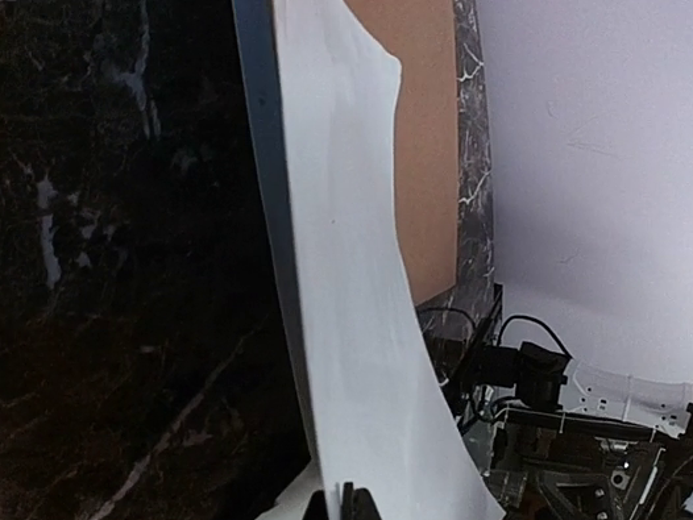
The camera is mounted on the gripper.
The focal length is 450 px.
From the surface at (95, 7) to the surface at (162, 59) it is 4 centimetres.
Along the camera's viewing axis, the surface at (420, 490) is 22 centimetres out.
The z-distance from the camera to the surface at (605, 294) is 74 centimetres.
The distance between the lens and the surface at (601, 145) is 67 centimetres.
From the viewpoint of this photo, the surface at (162, 59) is 17 centimetres away.
The photo places the surface at (471, 232) at a depth of 60 centimetres.
